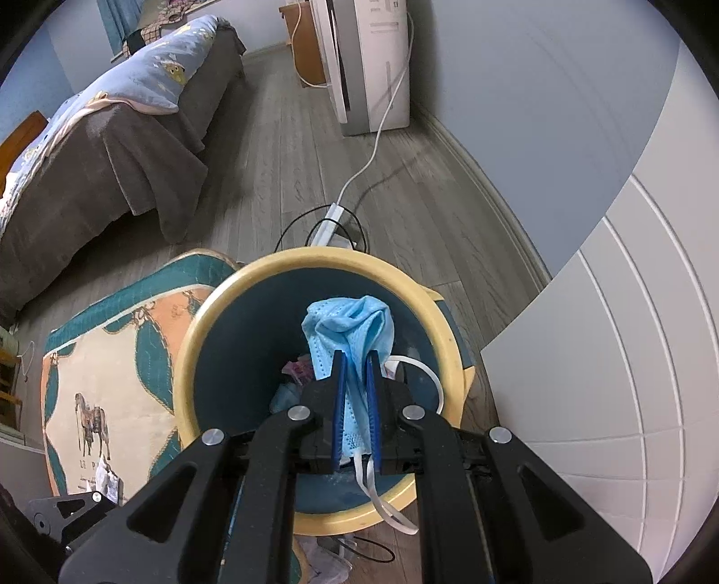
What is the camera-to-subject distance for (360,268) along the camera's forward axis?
0.257m

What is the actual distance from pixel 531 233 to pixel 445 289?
0.702 feet

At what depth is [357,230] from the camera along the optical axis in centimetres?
59.7

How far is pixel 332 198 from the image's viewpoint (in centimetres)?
67.2

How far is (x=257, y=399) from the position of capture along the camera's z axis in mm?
340

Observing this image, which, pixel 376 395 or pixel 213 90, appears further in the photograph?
pixel 213 90

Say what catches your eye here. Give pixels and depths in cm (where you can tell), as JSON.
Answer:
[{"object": "bed", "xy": [90, 148]}, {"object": "blue face mask", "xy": [348, 333], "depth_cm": 12.3}, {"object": "yellow-rimmed bin", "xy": [193, 333], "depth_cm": 23.3}, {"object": "power strip", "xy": [330, 225], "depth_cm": 53.1}, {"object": "horse rug", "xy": [112, 373]}]

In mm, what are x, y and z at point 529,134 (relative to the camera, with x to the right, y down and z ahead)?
(309, -283, 360)

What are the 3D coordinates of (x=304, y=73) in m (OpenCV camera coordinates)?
(-0.260, -1.125, 1.064)

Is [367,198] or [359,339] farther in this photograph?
[367,198]

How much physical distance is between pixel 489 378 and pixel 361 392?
1.299 feet

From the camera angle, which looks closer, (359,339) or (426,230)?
(359,339)

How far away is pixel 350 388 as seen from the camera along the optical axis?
11.9cm

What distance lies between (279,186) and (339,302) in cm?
70.2

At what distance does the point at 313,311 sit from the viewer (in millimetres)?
132

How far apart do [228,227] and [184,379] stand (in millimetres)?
557

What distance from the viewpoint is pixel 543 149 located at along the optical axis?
0.339m

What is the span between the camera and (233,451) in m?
0.065
